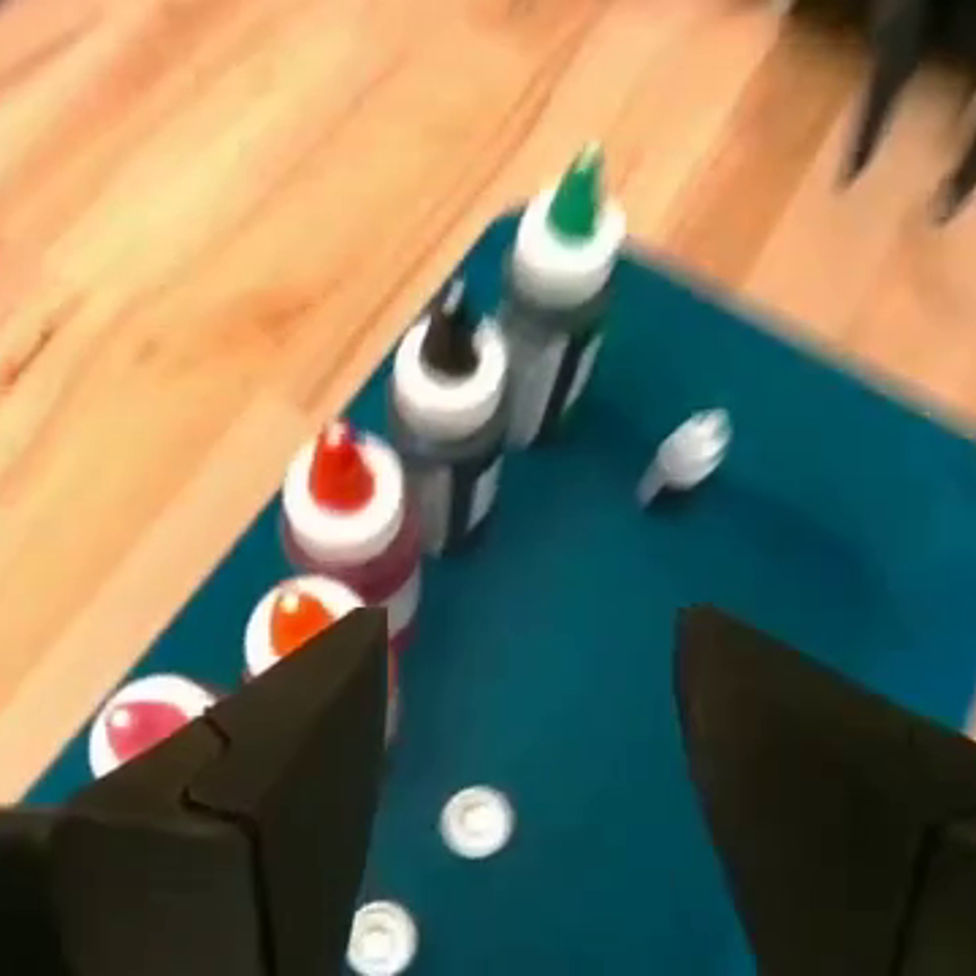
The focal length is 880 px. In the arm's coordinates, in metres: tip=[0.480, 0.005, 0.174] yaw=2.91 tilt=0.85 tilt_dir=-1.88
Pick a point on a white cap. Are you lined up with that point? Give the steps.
White cap: pixel (481, 811)
Spot straight below the gripper: (447, 837)
Error right in the image ≈ 0.011 m
Error up in the image ≈ 0.008 m
Image right, in the arm's axes = (cos(yaw), sin(yaw)) = (cos(2.91), sin(2.91)) = (-0.973, 0.230)
Image up, in the arm's axes = (-sin(yaw), cos(yaw)) = (-0.230, -0.973)
Move = error right × image right + error up × image up = 0.011 × (-0.973, 0.230) + 0.008 × (-0.230, -0.973) = (-0.013, -0.005) m
New position = tip + move = (0.480, 0.005) + (-0.013, -0.005) = (0.467, 0.000) m
Length of the move = √((-0.013)² + (-0.005)²) = 0.014 m
Lined up (within 0.02 m)? 0.014 < 0.02, so yes
